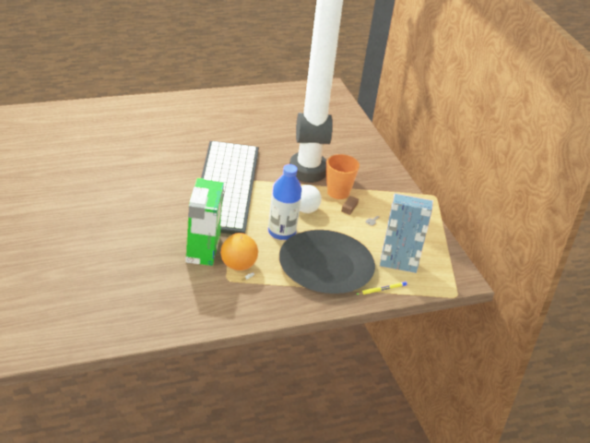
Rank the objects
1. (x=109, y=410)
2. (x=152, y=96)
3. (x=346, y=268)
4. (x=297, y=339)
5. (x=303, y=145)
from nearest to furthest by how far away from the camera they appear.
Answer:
(x=346, y=268), (x=303, y=145), (x=152, y=96), (x=109, y=410), (x=297, y=339)

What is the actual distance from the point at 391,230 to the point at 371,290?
14.0cm

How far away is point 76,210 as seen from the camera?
89.56 inches

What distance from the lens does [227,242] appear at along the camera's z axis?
7.025 feet

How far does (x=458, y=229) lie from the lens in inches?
103.55

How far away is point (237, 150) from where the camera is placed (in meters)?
2.509

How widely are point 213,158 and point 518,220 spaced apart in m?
0.773

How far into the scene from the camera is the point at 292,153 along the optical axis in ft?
8.401

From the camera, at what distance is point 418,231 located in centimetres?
216.0

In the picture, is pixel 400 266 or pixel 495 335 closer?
pixel 400 266

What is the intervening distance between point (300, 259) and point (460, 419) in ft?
2.789

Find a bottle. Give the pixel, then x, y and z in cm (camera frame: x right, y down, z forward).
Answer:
[285,205], at (-2.2, -3.7, 221.0)

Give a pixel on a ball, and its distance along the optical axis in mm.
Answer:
[310, 199], 2320 mm

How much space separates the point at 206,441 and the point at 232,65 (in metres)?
2.231

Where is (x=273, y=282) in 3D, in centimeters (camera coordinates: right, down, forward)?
(-4.8, 13.6, 215.3)

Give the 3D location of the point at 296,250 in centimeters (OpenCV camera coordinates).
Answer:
(0.3, 6.7, 223.5)

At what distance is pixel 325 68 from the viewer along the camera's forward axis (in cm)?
230.7

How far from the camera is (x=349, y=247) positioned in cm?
226.3

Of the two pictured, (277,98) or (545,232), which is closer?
(545,232)
